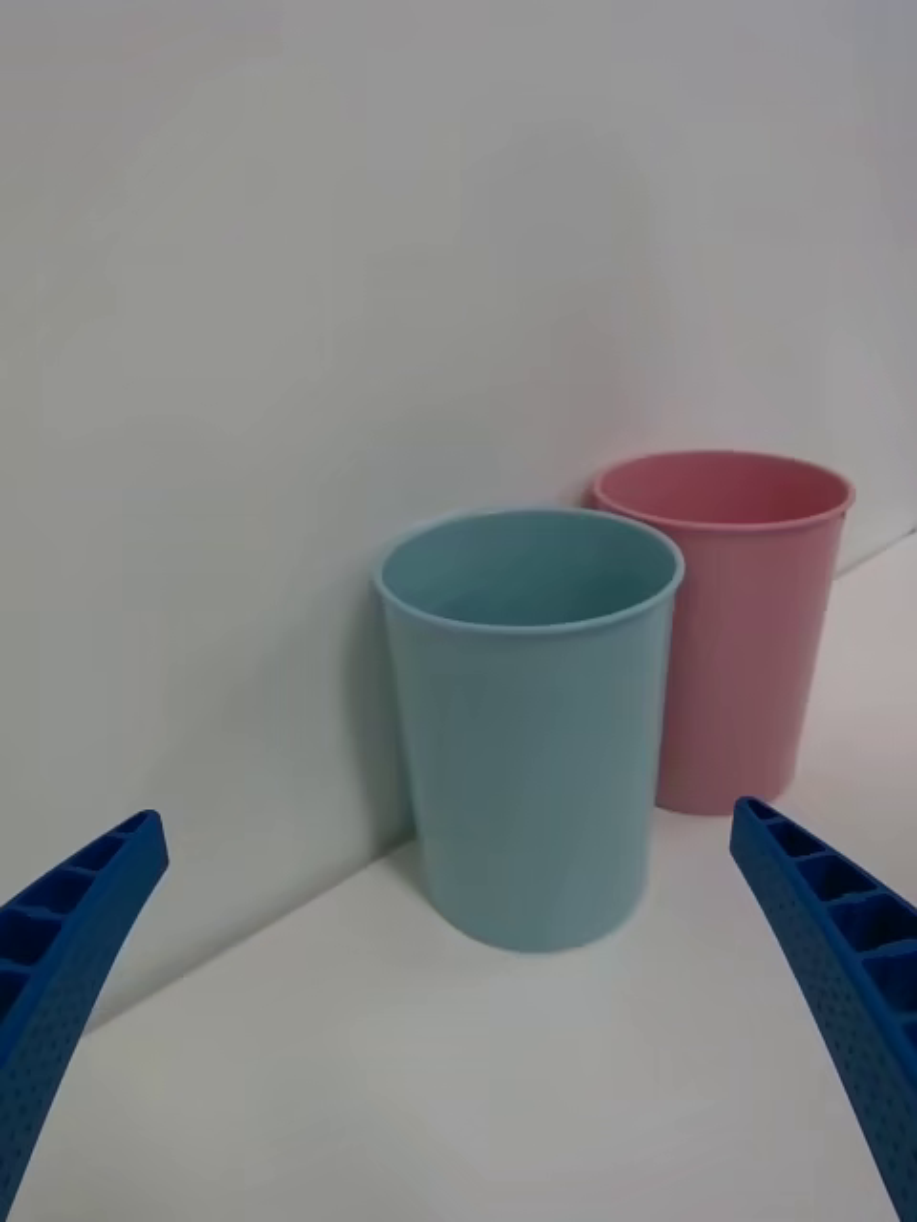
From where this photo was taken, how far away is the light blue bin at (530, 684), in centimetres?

I'd estimate 35.7 centimetres.

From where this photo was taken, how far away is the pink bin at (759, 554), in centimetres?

I'd estimate 44.1 centimetres.

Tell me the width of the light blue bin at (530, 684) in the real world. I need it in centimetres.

roughly 14.5 centimetres

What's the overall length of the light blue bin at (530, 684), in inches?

Maybe 10.5 inches.

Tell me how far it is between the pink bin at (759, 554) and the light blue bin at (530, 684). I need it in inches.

Estimated: 7.1 inches.

